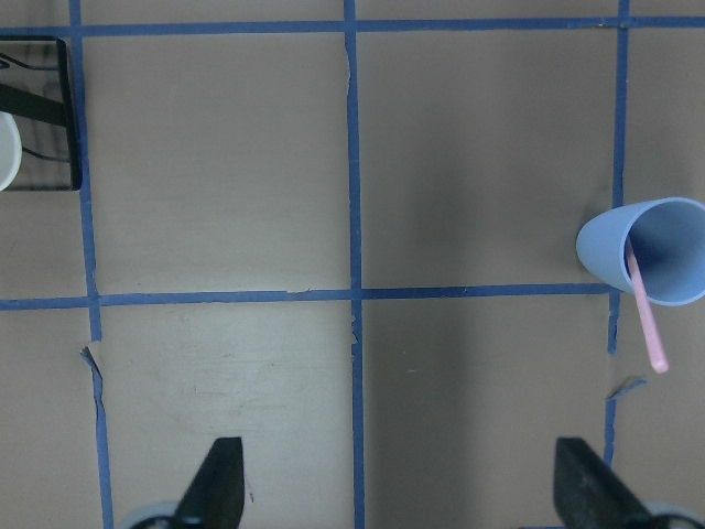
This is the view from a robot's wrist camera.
From the viewpoint of this photo, the pink chopstick is 36.2 centimeters away.
From the end effector fingertips to the blue cup it is 37.9 centimeters.
Lining my fingers up with the pink chopstick takes a sideways move of 20.0 centimeters right.
